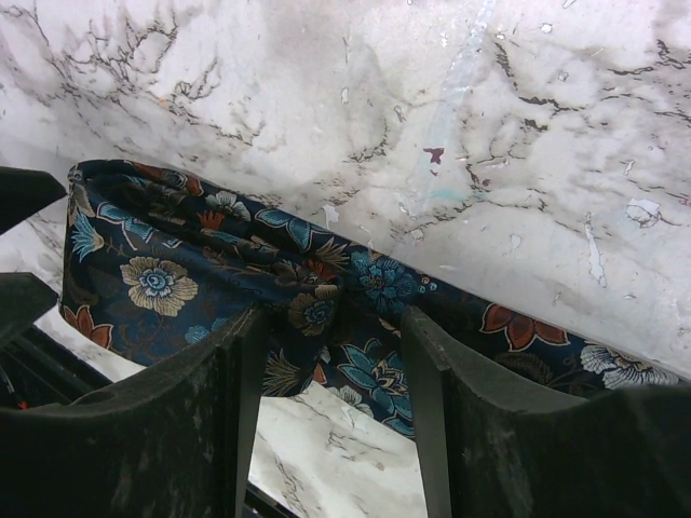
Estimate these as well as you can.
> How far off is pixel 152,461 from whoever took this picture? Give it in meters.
0.063 meters.
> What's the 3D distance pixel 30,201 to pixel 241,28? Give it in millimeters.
130 millimeters.
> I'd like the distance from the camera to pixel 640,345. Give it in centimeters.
12.9 centimeters.
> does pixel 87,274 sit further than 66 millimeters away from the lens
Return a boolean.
True
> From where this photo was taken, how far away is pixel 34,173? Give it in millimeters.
193 millimeters.
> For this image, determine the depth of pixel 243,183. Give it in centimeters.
18.1 centimeters.
